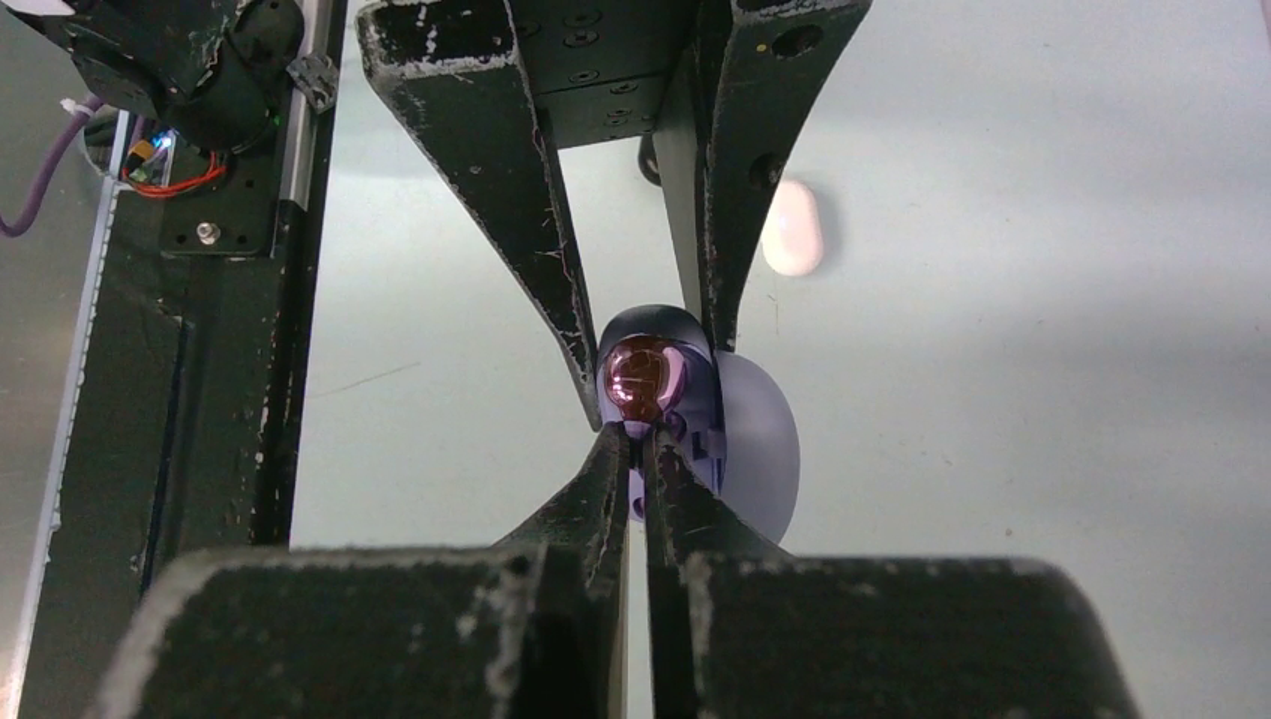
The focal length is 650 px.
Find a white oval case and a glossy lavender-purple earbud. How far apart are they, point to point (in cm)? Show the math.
White oval case: at (792, 229), depth: about 42.0 cm
Glossy lavender-purple earbud: at (642, 378), depth: about 13.9 cm
Difference across the image: about 13.3 cm
Depth difference = 42.0 - 13.9 = 28.1 cm
Straight-line distance = sqrt(difference across the image^2 + depth difference^2) = sqrt(13.3^2 + 28.1^2) = 31.1 cm
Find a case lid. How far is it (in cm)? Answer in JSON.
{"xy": [760, 436], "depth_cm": 14.7}
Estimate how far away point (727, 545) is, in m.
0.080
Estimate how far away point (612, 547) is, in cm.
8.0
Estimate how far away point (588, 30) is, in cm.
11.1
